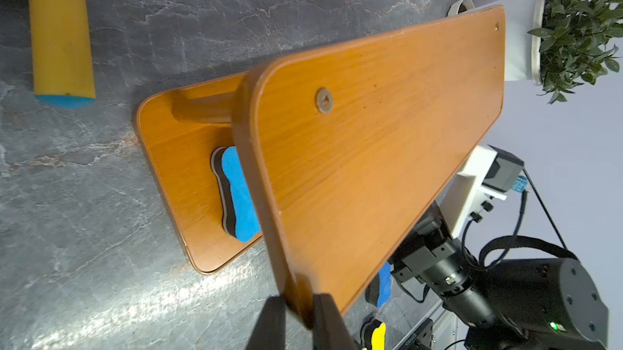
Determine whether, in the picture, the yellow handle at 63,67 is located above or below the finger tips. above
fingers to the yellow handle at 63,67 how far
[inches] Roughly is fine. 6
